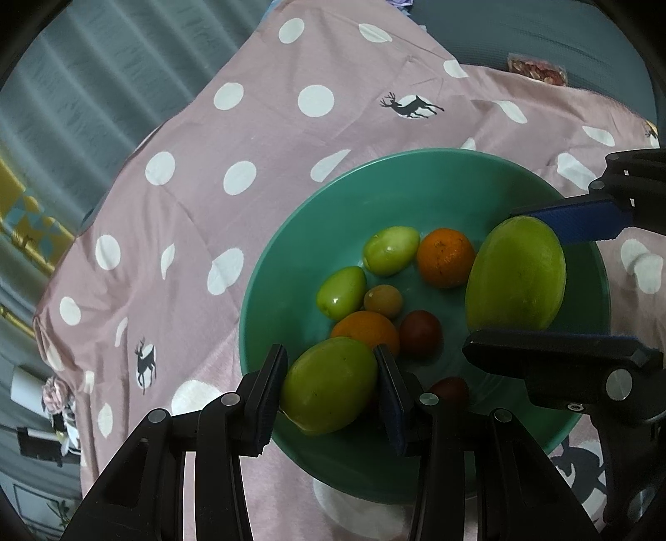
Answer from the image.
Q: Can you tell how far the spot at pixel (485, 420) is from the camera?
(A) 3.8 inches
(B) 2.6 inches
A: B
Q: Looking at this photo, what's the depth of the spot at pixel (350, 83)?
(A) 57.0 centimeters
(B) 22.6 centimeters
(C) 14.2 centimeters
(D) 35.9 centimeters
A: D
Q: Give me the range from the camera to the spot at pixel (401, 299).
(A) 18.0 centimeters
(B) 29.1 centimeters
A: A
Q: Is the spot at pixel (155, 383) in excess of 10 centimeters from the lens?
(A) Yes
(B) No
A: A
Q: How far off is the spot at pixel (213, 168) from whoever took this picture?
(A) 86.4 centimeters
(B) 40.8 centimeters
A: B
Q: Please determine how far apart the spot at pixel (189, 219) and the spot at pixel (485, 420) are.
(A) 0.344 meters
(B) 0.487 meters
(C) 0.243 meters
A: B
